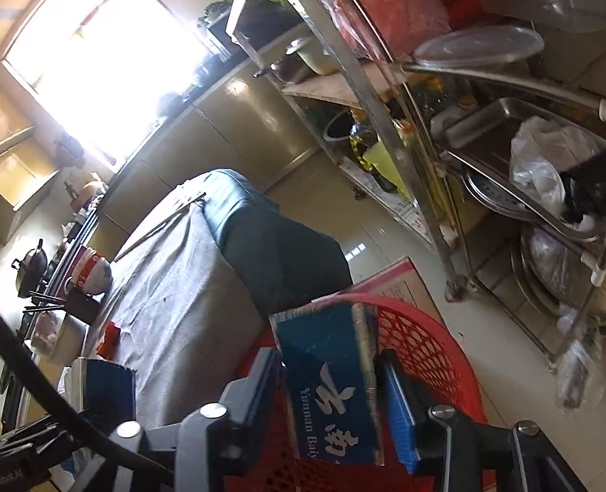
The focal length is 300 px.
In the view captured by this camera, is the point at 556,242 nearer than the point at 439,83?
Yes

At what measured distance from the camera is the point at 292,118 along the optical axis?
1552 mm

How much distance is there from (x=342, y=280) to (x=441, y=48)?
0.424 meters

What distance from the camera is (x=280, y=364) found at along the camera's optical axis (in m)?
0.112

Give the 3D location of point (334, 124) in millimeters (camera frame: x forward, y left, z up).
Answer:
(982, -104, 435)

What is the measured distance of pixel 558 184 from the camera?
0.235 m

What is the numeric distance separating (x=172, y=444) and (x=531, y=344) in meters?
0.721

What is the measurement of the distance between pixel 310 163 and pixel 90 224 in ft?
4.464

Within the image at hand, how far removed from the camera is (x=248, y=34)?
1.356 metres

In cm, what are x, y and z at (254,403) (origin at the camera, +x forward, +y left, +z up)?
(8.1, 1.6, -4.8)

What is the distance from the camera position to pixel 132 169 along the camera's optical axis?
1.483 meters

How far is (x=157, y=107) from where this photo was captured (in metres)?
1.460

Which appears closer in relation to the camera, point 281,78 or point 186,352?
point 186,352

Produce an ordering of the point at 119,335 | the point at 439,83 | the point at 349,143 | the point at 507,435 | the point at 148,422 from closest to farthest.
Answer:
the point at 507,435, the point at 148,422, the point at 119,335, the point at 439,83, the point at 349,143

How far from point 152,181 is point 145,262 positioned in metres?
1.223

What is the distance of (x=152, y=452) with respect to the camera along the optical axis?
0.201 feet

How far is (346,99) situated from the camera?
18.19 inches

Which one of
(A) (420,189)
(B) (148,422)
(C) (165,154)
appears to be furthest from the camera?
(C) (165,154)

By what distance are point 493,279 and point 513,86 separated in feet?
1.908

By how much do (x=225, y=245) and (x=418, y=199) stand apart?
0.379m

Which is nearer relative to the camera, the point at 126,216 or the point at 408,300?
the point at 408,300

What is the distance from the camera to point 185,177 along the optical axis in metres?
1.591

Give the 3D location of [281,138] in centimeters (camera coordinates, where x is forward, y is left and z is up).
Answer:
(160.7, 12.8, 61.8)
